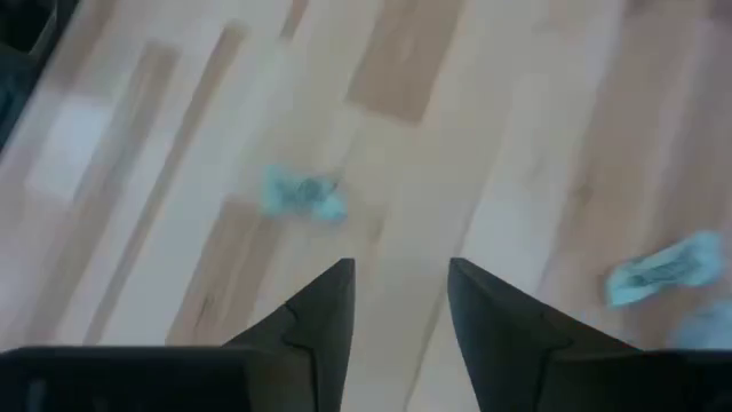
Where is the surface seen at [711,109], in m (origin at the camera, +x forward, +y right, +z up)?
(0.204, 0.191, 0.055)

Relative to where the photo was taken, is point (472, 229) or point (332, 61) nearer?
point (472, 229)

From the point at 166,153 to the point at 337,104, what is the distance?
10.6 cm

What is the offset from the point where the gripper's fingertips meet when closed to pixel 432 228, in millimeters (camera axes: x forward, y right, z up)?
(94, 25, 8)

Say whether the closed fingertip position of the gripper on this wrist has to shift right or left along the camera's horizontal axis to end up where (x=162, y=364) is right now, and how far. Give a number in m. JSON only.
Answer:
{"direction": "left", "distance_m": 0.030}

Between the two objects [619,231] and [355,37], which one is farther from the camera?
[355,37]

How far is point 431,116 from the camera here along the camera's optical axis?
0.699 ft

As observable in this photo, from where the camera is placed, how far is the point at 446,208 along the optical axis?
0.670 feet

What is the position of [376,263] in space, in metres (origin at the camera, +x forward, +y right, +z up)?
(0.202, 0.005, -0.030)

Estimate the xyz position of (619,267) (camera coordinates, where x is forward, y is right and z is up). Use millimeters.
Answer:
(193, 132, -31)

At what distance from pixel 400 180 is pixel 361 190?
0.074ft

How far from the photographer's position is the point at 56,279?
0.691ft

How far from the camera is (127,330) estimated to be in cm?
20.4

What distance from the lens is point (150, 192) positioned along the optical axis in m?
0.215

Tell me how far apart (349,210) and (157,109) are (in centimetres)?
13.3

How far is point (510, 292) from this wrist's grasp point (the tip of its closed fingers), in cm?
3.4

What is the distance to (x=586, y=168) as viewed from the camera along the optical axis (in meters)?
0.203

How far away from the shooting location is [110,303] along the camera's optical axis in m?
0.207

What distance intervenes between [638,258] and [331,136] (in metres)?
0.178

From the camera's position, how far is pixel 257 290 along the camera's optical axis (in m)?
0.203

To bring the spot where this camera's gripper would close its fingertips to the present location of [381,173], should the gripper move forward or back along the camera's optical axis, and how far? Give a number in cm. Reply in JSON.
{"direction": "forward", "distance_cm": 10.0}

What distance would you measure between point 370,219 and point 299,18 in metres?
0.132

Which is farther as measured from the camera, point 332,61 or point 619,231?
point 332,61

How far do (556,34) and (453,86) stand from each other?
0.225ft

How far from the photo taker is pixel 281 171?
213 mm
